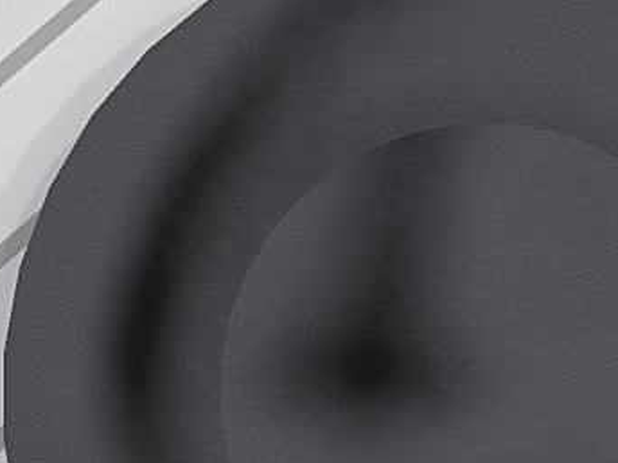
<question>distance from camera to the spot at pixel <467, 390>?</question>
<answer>22.6 centimeters.</answer>
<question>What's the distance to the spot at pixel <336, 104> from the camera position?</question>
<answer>22.8 centimeters.</answer>
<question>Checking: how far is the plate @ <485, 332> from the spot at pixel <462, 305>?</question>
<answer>0.9 centimeters.</answer>
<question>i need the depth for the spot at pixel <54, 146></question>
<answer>24.3 centimeters.</answer>
